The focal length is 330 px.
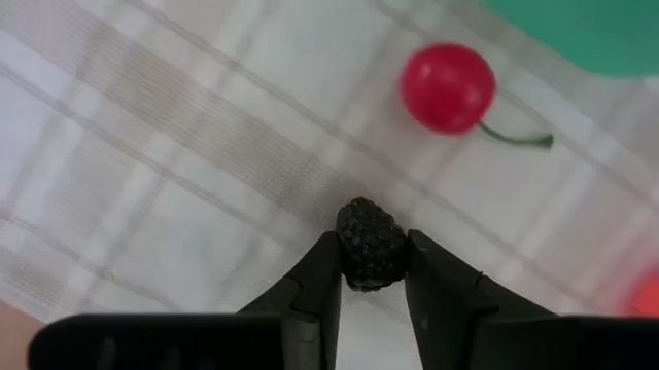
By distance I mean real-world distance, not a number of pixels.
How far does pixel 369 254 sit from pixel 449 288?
0.031 m

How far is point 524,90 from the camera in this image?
0.346 ft

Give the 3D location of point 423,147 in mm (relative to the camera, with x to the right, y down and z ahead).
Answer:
(29, -13, 107)

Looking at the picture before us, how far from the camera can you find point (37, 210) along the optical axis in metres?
0.103

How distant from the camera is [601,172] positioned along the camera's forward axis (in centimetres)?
10.9

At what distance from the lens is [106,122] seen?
102 millimetres

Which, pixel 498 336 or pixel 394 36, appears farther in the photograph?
pixel 394 36

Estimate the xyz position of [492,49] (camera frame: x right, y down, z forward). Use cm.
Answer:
(5.0, -4.4, 10.4)

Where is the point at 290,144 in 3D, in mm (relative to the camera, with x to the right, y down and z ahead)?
(-13, -14, 106)

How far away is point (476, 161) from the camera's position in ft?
0.355

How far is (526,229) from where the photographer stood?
0.365ft

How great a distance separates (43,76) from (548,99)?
157mm

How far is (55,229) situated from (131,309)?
35 millimetres

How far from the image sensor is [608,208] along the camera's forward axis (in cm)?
11.1

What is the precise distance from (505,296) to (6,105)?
144 mm

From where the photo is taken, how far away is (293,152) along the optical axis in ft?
0.348

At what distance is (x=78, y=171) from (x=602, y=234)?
0.172m

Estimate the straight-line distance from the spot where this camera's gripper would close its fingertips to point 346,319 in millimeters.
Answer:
26

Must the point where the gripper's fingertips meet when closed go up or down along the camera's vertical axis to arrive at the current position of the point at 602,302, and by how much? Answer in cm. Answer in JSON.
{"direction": "down", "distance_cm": 2.0}

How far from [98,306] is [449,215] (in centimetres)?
11.8

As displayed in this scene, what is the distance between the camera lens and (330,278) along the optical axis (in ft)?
0.242

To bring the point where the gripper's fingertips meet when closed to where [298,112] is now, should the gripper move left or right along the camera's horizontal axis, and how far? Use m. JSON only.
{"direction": "left", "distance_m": 0.021}

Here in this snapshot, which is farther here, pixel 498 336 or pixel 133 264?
pixel 133 264

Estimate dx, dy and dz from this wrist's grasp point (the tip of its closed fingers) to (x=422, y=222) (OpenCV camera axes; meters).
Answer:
(0.020, -0.008, 0.001)

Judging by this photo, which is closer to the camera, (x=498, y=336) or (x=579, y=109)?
(x=498, y=336)
